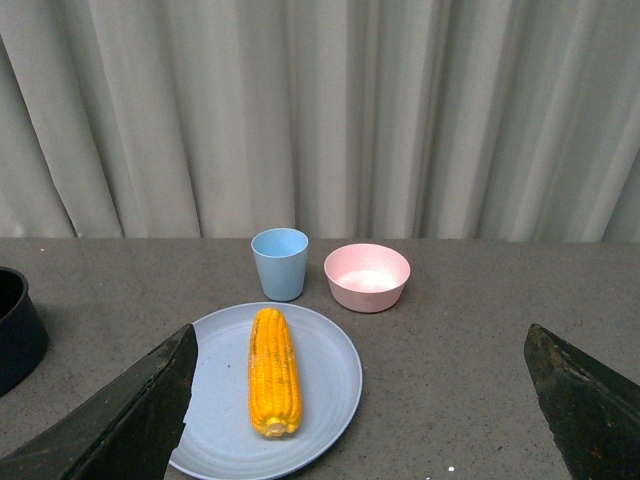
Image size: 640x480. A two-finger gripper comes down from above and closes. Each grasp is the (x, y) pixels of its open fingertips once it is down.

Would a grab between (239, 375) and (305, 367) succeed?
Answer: Yes

